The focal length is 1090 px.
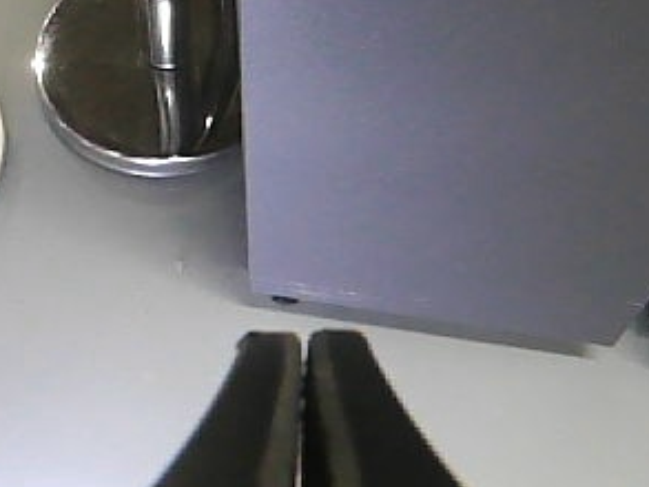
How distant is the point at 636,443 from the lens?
1.104 metres

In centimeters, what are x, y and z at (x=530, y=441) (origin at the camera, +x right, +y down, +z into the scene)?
(20.4, 19.4, 110.6)

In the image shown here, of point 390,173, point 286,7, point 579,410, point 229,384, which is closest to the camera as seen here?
point 229,384

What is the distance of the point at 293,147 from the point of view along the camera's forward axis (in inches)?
33.34

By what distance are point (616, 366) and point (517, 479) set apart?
0.157 m

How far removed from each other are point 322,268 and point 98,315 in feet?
0.878

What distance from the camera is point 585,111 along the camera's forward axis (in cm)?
75.0

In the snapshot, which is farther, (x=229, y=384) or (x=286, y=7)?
(x=286, y=7)

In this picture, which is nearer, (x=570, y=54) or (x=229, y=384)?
(x=229, y=384)

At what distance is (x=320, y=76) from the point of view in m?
0.757

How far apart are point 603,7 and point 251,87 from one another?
0.837 ft

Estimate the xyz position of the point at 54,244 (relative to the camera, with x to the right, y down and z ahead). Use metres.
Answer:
(-0.293, 0.001, 1.198)

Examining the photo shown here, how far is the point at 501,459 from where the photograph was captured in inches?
43.25

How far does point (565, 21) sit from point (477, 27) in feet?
0.180

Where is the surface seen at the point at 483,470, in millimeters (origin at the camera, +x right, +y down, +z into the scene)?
(156, 219, 1095)

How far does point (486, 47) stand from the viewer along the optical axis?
704mm

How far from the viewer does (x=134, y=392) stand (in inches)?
44.38

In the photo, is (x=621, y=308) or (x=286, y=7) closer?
(x=286, y=7)

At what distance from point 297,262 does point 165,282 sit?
20.2 centimetres

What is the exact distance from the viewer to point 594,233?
0.905 meters

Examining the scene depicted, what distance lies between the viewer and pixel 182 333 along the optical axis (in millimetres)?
1152

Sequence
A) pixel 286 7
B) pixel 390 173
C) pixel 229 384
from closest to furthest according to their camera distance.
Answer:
pixel 229 384, pixel 286 7, pixel 390 173

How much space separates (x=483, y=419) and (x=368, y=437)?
3.425 feet
